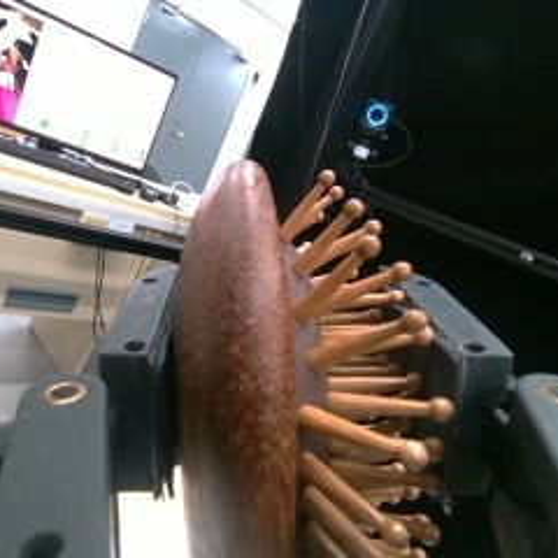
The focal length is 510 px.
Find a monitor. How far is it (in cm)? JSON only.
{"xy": [54, 84], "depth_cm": 155.3}
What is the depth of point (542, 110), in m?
1.139
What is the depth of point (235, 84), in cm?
538.9
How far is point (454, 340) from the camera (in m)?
0.082
